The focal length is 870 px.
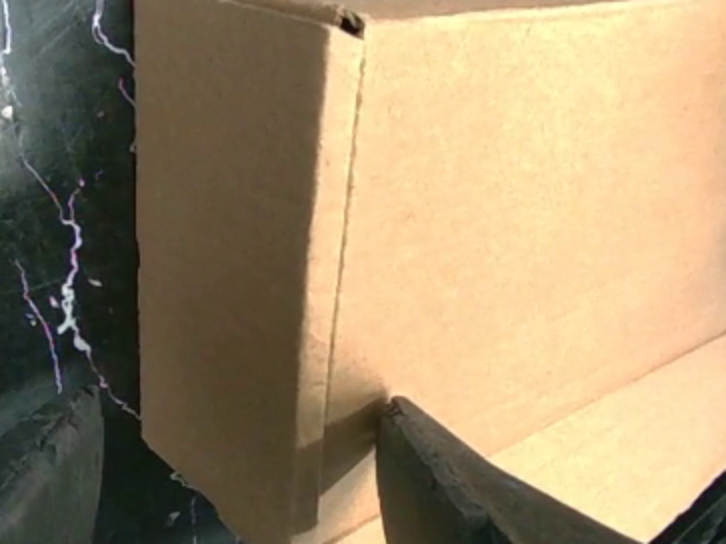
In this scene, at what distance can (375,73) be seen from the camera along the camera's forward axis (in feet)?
0.39

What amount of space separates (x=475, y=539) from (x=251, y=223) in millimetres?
63

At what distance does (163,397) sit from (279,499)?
0.118ft

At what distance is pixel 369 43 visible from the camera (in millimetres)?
115

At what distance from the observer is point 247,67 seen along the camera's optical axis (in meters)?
0.12

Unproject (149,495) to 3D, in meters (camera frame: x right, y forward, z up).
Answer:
(-0.047, 0.185, -0.049)

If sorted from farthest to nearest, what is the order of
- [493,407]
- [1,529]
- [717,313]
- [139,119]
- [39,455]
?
[717,313] → [493,407] → [139,119] → [39,455] → [1,529]

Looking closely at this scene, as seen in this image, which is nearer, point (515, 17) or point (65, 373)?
point (515, 17)

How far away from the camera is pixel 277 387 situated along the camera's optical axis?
135mm

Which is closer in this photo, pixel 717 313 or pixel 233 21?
pixel 233 21

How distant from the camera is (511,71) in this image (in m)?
0.14

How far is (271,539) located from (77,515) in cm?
3.7

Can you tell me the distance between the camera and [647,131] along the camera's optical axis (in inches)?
6.93

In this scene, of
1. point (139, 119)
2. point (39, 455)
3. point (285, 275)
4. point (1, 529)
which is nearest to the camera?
point (1, 529)

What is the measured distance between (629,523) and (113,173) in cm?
16.5

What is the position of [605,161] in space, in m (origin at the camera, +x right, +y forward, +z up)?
(0.044, 0.169, 0.020)

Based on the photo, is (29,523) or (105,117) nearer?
(29,523)

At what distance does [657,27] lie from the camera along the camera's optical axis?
0.16 m

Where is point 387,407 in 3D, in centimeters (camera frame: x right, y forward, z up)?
(0.3, 14.1, -2.2)

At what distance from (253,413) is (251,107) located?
0.164 feet

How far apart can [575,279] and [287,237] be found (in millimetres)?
74

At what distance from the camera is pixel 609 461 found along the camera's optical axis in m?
0.22

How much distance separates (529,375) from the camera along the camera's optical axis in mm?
179
